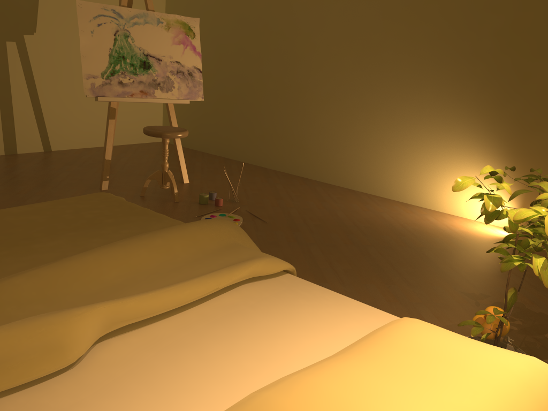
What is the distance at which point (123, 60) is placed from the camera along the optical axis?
12.6ft

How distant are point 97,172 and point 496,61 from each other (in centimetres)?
356

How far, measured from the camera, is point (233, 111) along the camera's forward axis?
17.9 ft

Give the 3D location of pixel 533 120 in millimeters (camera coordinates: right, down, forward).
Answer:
(1991, -651, 3644)

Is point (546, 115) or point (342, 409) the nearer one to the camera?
point (342, 409)

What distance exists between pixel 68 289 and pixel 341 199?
10.4 feet

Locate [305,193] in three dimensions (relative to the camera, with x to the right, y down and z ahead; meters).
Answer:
(0.29, -0.11, 4.38)

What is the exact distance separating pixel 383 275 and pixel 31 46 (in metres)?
4.11

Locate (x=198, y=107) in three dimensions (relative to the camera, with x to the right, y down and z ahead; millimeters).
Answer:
(-915, -1189, 5777)

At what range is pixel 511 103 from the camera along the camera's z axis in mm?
3710

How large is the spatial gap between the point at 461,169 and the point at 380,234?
44.4 inches

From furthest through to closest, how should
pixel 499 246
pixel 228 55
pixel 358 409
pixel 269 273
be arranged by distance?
pixel 228 55 → pixel 269 273 → pixel 499 246 → pixel 358 409

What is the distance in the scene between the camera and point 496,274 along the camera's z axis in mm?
2913

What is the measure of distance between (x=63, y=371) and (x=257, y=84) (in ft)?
14.6

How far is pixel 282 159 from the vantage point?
16.9 feet

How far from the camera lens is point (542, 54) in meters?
3.53

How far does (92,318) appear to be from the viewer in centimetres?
112

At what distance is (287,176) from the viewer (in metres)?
4.99

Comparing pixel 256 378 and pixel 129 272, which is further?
pixel 129 272

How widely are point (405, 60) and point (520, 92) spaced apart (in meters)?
0.98

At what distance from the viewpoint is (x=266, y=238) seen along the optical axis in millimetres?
3142

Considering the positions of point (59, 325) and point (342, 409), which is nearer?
point (342, 409)

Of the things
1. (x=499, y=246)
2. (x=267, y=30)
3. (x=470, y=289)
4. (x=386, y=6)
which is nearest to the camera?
(x=499, y=246)
